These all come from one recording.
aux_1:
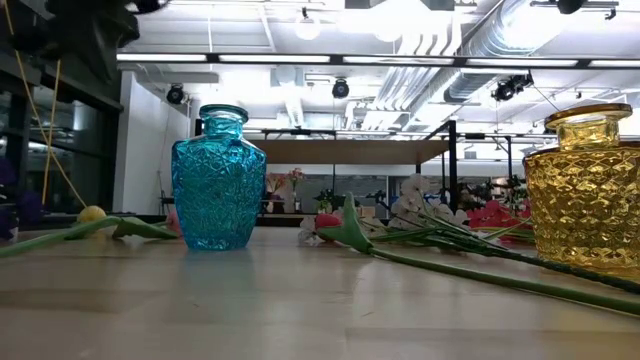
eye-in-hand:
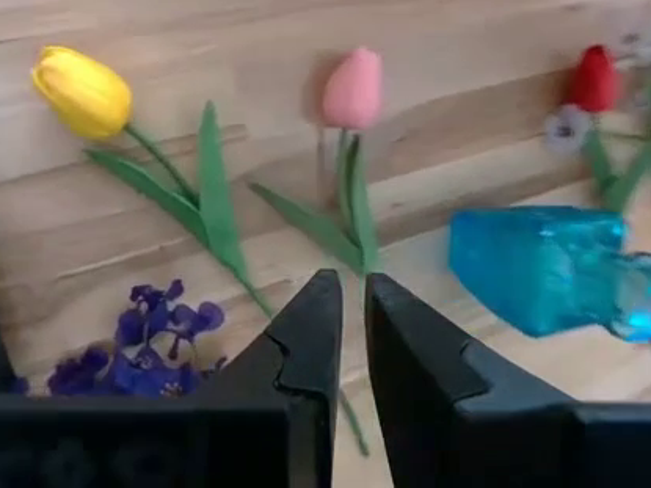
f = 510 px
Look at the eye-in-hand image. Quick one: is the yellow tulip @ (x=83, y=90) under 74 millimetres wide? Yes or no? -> Yes.
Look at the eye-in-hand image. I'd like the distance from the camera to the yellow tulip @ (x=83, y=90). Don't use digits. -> Two hundred twenty-eight millimetres.
